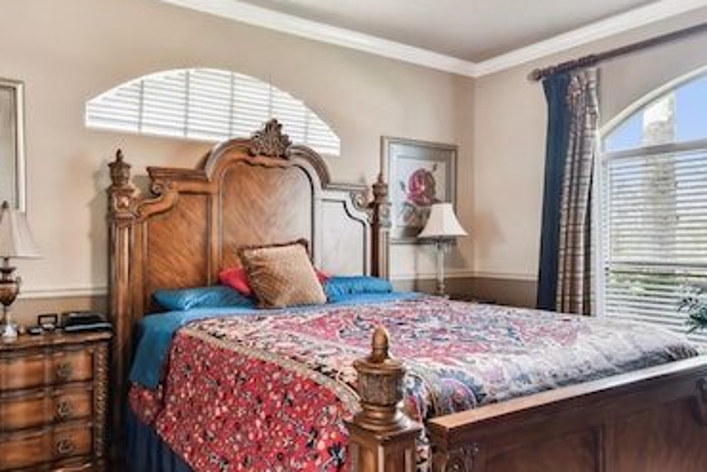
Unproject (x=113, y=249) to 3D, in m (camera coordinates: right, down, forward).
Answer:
(-1.33, 0.07, 2.87)

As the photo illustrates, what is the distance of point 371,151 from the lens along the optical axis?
4.37m

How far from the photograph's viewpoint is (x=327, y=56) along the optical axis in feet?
13.4

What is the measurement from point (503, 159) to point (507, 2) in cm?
143

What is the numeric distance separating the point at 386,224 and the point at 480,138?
142 cm

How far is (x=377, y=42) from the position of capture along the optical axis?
4.37 metres

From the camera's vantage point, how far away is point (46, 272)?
2747mm

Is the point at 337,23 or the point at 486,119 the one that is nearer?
the point at 337,23

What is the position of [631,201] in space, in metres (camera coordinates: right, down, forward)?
(1.95, -0.25, 4.33)

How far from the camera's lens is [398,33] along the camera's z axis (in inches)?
168

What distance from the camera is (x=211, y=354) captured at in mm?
2170

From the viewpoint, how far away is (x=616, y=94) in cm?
426

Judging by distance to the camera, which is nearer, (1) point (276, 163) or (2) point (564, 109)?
(1) point (276, 163)

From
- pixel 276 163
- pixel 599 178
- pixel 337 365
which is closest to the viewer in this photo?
pixel 337 365

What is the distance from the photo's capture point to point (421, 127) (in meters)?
4.74

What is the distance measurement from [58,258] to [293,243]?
1.46m

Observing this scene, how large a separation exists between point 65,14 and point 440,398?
280cm

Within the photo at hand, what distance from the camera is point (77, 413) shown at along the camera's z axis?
96.9 inches

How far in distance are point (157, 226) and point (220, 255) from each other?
448mm

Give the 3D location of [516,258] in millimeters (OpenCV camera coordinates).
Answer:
(1310, 190, 4833)

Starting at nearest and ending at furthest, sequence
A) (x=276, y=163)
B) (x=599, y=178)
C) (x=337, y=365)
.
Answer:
(x=337, y=365), (x=276, y=163), (x=599, y=178)

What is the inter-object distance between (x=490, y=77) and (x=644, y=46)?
1264 mm
